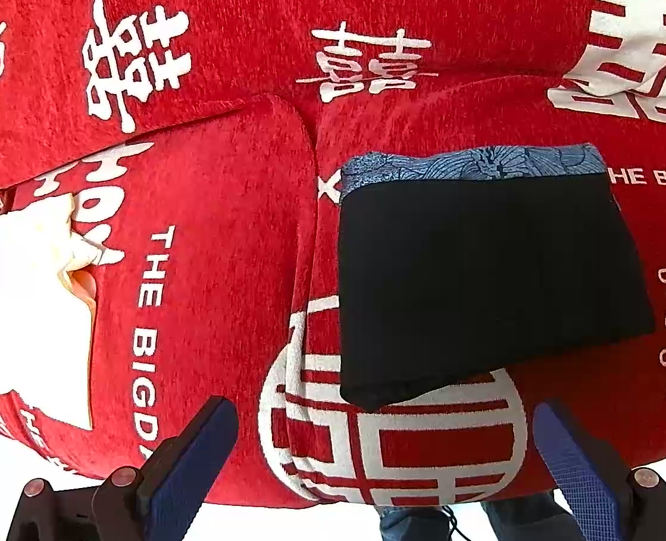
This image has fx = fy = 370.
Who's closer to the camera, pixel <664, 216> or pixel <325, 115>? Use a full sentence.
Looking at pixel <664, 216> and pixel <325, 115>, the camera sits closer to pixel <664, 216>.
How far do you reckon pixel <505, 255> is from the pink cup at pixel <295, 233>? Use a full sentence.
This photo doesn't show any pink cup.
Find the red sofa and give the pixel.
<238, 7>
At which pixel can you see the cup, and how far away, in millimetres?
I can't find the cup in this picture.
